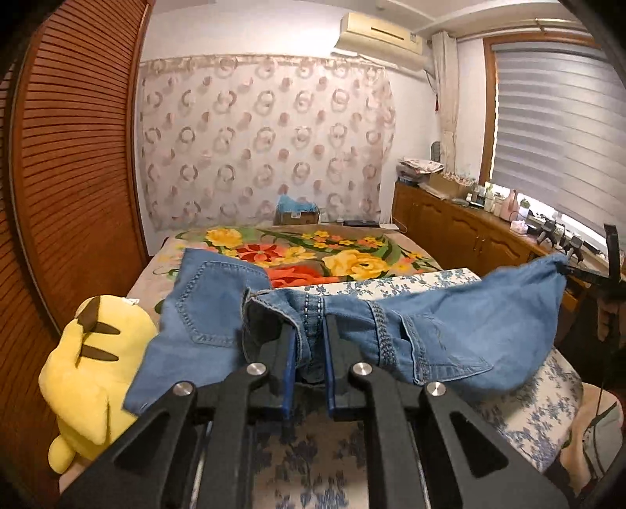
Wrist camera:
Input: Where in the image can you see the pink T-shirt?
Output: This photo doesn't show any pink T-shirt.
Input: Where in the image can you see a bright floral blanket?
Output: (x=313, y=255)
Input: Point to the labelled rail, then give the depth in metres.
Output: I don't see a labelled rail.
